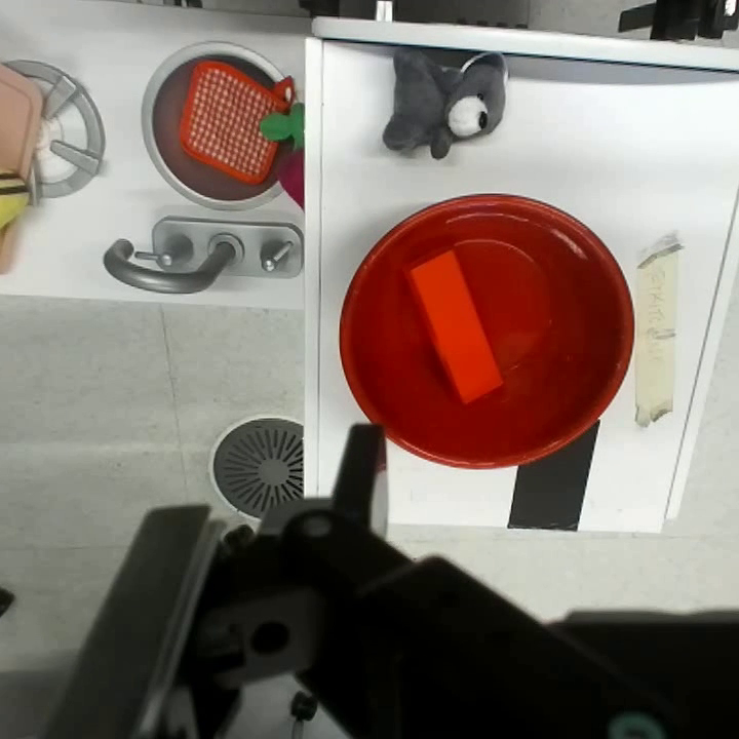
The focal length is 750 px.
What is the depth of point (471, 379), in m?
0.437
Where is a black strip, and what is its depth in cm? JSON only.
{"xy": [557, 488], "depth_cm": 49.6}
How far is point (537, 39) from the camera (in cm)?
35.3
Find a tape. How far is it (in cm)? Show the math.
Location: (657, 334)
Edges: (649, 424), (660, 240)
Size in pixels = √((660 - 649)² + (424 - 240)²) = 184 px
True size ≈ 11.9 cm
Depth = focal length × true size / size in pixels = 750 × 11.9 / 184 = 48.5 cm
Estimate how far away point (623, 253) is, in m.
0.440
